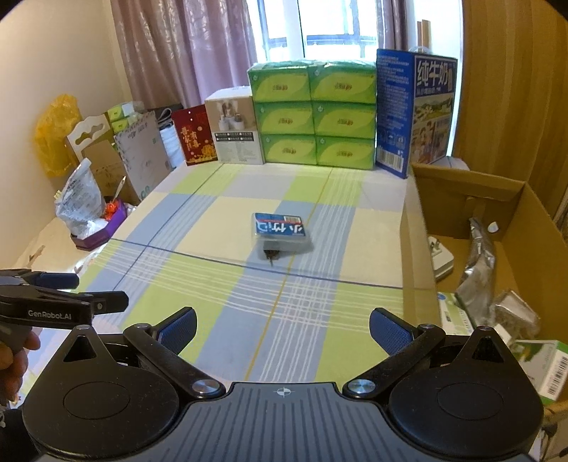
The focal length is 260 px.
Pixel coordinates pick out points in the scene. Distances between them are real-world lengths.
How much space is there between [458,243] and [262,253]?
33.1 centimetres

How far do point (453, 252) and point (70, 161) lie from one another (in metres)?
1.73

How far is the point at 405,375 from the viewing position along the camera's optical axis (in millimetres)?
62

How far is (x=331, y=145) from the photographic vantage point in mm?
551

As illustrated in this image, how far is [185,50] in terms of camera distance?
1194mm

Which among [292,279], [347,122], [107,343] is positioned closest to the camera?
[107,343]

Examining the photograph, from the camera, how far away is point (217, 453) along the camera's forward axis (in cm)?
3.7

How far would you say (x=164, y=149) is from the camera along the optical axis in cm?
135.6

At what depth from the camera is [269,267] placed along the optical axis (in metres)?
0.40

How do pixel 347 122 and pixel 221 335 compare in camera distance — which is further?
pixel 347 122

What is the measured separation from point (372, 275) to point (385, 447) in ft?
1.13

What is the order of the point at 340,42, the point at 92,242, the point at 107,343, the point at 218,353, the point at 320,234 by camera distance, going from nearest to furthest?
1. the point at 107,343
2. the point at 218,353
3. the point at 320,234
4. the point at 92,242
5. the point at 340,42

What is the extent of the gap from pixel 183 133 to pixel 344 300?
1.863 feet

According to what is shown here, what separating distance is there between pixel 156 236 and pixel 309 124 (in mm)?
395

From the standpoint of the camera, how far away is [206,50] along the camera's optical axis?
3.938ft

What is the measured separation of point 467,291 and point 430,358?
0.25m

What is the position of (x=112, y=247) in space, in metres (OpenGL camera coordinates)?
(-0.363, -0.001, -0.483)

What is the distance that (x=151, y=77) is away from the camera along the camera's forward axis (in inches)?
55.42

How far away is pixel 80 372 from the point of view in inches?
1.94

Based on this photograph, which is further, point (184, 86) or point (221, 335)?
point (184, 86)

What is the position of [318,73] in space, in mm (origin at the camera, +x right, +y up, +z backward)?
(68, 338, -436)

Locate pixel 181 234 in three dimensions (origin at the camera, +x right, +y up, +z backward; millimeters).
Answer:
(-193, 22, -481)

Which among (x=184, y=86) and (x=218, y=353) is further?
(x=184, y=86)
